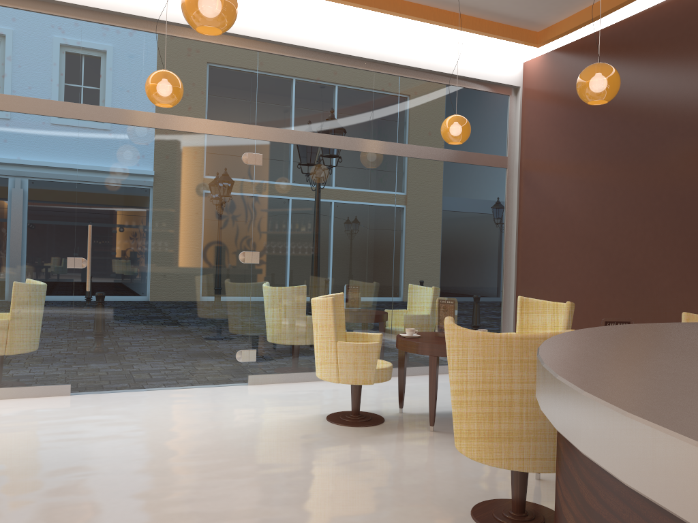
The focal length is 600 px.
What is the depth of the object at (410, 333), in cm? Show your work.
Endpoints: (399, 334), (419, 335)
Actual size ≈ 17.3 cm
Size in the image = √((419 − 399)² + (335 − 334)²) = 20 px
Distance = focal length × actual size ÷ size in the image = 600 × 17.3 ÷ 20 = 519.0 cm
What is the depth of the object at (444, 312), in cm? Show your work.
Endpoints: (442, 297), (442, 332)
Actual size ≈ 29.9 cm
Size in the image = 332 − 297 = 35 px
Distance = focal length × actual size ÷ size in the image = 600 × 29.9 ÷ 35 = 512.6 cm
